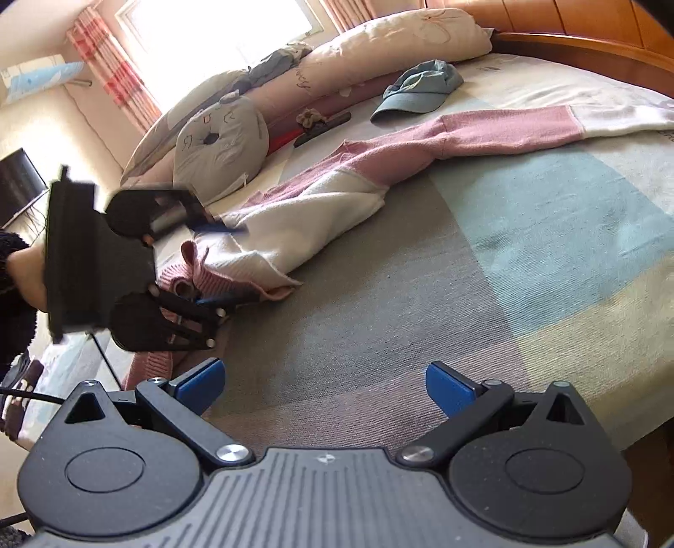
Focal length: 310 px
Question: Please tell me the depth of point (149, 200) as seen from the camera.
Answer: Looks like 20.0 centimeters.

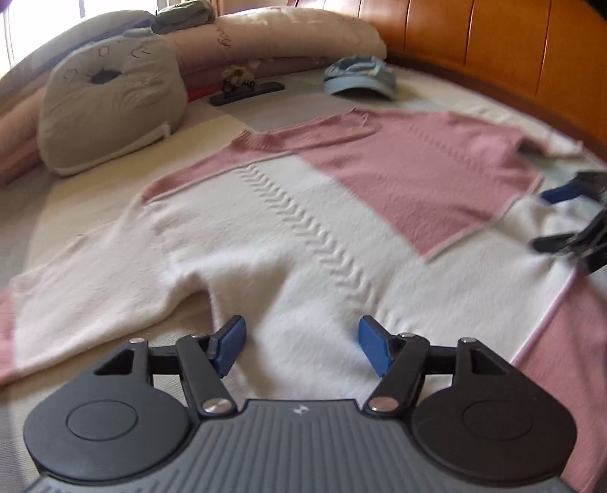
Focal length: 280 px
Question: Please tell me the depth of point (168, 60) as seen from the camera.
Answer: Looks like 40.0 centimeters.

